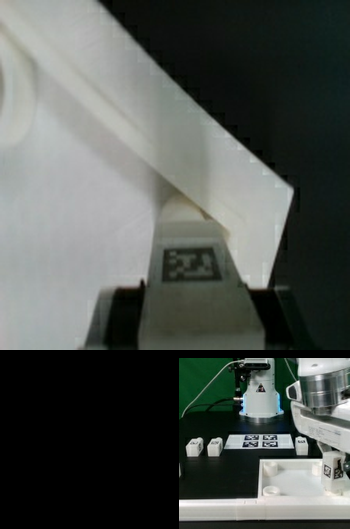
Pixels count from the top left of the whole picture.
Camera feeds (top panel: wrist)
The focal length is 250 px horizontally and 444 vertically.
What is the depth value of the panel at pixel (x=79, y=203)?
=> around 15.3 cm
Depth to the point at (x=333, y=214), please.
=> around 16.8 cm
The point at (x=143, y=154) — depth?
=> around 12.7 cm
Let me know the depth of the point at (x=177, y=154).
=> around 12.9 cm
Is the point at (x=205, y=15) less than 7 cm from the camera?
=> no
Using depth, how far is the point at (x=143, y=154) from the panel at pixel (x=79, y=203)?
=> around 5.3 cm
